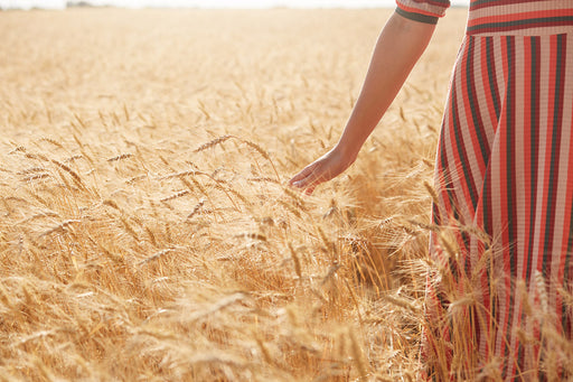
Input: Figure out the length of the sleeve cuff. In feet, please.
Output: 0.3 ft
